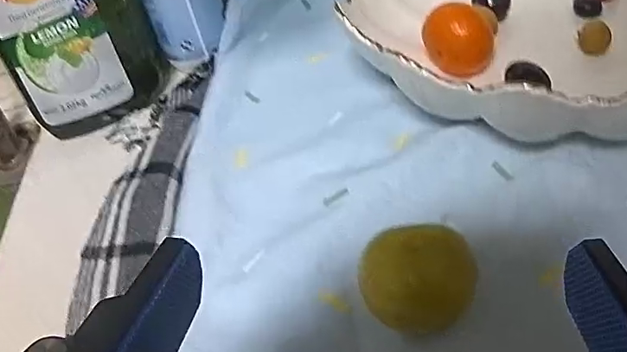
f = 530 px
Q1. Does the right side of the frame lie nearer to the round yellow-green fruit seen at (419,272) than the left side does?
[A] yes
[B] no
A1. A

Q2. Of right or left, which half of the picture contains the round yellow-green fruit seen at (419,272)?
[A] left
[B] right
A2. B

